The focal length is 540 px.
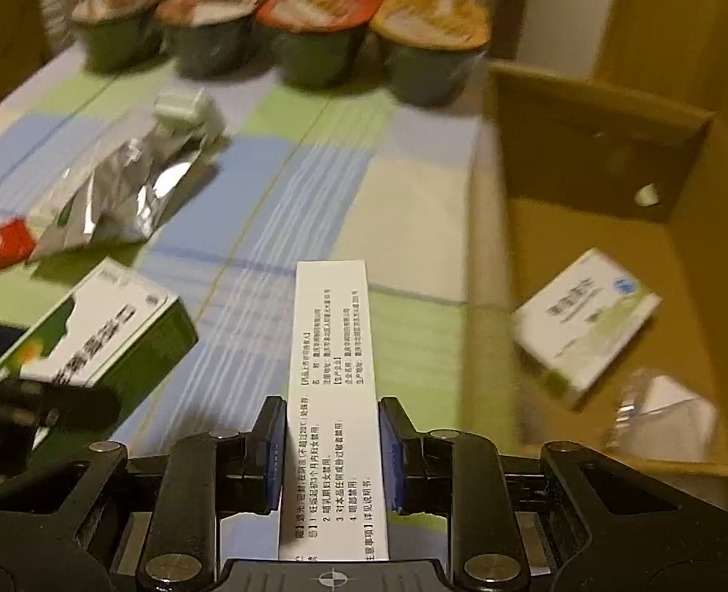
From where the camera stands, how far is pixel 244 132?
0.533 m

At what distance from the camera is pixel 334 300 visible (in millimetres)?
169

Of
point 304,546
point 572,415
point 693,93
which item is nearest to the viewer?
point 304,546

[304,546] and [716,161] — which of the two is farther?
[716,161]

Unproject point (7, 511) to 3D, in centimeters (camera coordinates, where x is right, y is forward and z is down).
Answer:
(-4.8, 5.9, 3.0)

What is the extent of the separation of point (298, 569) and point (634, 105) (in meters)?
0.448

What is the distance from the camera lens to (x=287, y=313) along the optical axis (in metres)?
0.382

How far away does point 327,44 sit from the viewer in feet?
1.771

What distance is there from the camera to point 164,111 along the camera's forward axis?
47.1 cm

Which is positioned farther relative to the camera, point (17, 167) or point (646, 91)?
point (646, 91)

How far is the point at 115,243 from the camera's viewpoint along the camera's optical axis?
16.21 inches

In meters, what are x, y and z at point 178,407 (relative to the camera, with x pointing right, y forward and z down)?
(-0.115, 0.322, 0.070)

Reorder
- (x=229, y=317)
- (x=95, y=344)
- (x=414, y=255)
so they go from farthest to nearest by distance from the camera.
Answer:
(x=414, y=255)
(x=229, y=317)
(x=95, y=344)

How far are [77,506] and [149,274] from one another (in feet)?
1.172

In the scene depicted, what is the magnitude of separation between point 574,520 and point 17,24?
1.567m

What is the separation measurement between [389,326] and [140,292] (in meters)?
0.195

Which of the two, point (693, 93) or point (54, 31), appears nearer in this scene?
point (693, 93)

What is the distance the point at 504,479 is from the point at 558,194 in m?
0.439

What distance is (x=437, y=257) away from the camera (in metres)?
0.430

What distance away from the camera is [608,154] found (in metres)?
0.432

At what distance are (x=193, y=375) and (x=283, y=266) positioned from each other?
0.376 feet

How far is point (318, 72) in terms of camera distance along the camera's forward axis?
57.6 centimetres

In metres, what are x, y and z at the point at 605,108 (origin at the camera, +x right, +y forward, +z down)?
(0.201, 0.401, -0.152)
